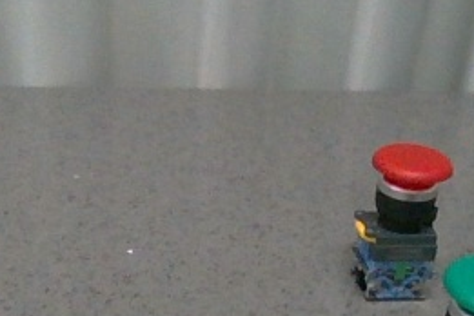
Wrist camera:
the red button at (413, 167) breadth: 37 millimeters
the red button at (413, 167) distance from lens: 346 millimeters
